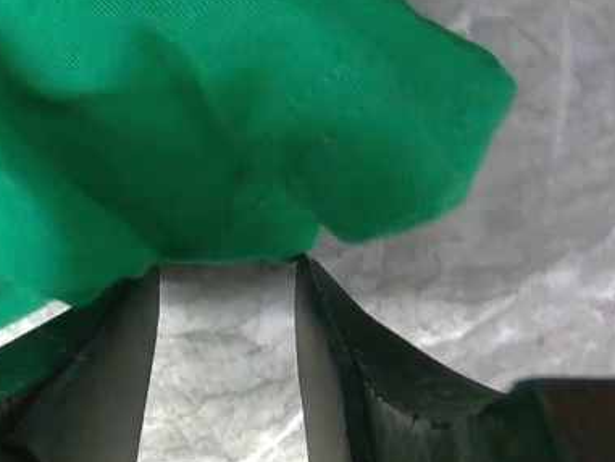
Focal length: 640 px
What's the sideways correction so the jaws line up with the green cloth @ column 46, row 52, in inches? Left 1.0 in
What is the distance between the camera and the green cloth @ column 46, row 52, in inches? ~3.9 in
